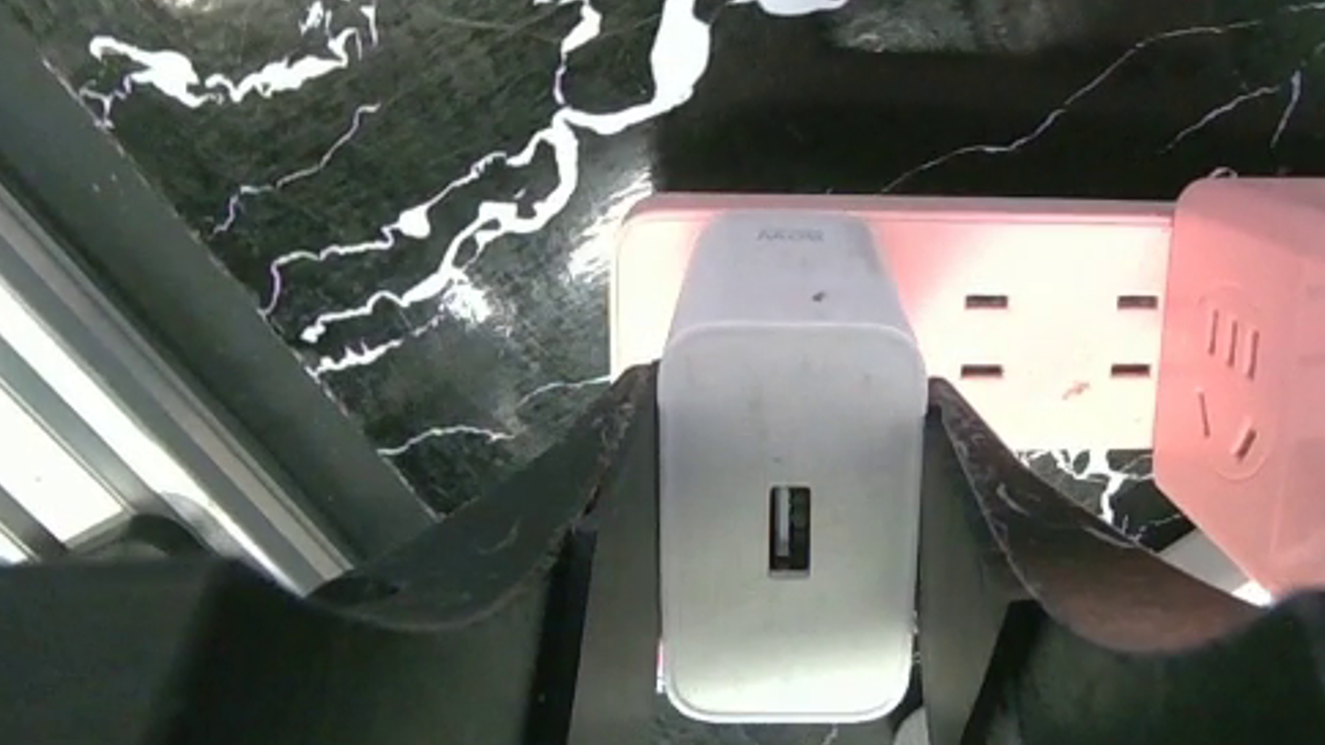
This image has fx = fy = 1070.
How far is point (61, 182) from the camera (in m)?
0.245
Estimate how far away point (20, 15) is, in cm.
21.3
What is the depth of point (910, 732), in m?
0.300
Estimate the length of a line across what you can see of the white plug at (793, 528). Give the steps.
Real span: about 7.6 cm
Opposite edges: (793, 212), (793, 721)
Span in the image = 721 - 212 = 509 px
